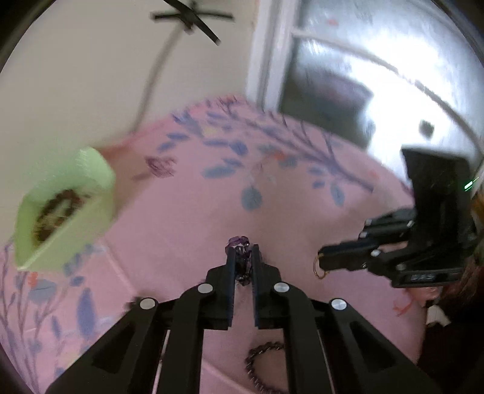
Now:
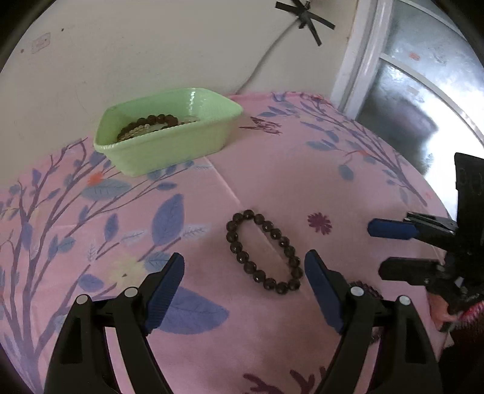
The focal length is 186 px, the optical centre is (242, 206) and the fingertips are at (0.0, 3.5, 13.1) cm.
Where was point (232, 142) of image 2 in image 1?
[123, 205]
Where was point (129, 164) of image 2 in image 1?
[47, 267]
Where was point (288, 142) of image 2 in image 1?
[182, 181]
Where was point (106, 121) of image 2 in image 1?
[22, 220]
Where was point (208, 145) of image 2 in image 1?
[97, 227]
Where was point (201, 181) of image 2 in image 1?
[98, 269]
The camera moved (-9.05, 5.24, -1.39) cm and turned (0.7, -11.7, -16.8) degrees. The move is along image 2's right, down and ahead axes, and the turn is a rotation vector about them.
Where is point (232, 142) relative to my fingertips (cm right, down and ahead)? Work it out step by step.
In image 1: (123, 205)
Lens distortion: too large to triangulate
Depth ~ 24.7 cm
Right of the camera ~ -1.4 cm
Down from the camera ~ -8.8 cm
From the fingertips = (right, down, depth) - fingertips = (-1.4, -8.8, 24.7) - (0.0, 3.5, 13.1) = (-1.4, -12.3, 11.6) cm
Between the fingers? no
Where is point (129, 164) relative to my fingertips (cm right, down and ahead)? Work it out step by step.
In image 1: (47, 267)
Lens distortion: too large to triangulate
Depth ~ 16.3 cm
Right of the camera ~ -11.7 cm
Down from the camera ~ -4.3 cm
From the fingertips = (right, down, depth) - fingertips = (-11.7, -4.3, 16.3) - (0.0, 3.5, 13.1) = (-11.7, -7.8, 3.2) cm
Between the fingers? no
